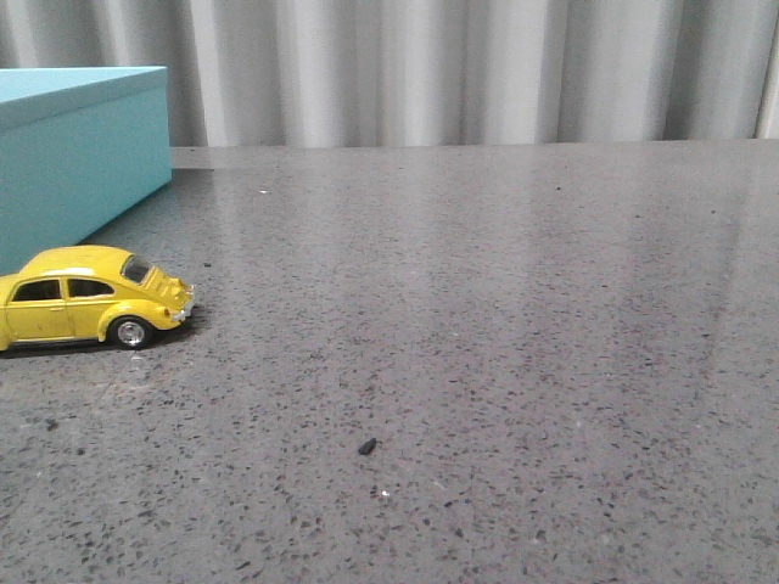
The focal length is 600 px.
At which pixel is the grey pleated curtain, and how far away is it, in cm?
(241, 72), 71.8 cm
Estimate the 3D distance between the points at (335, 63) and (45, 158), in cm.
41.0
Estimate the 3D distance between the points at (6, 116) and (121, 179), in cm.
14.4
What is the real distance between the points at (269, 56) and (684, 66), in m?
0.53
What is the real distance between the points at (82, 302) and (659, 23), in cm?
67.5
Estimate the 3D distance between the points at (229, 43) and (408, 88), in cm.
21.4
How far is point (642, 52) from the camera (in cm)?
68.5
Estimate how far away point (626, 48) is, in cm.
69.6
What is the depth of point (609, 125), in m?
0.74
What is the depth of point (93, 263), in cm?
27.1
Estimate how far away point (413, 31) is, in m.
0.67
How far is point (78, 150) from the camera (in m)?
0.40
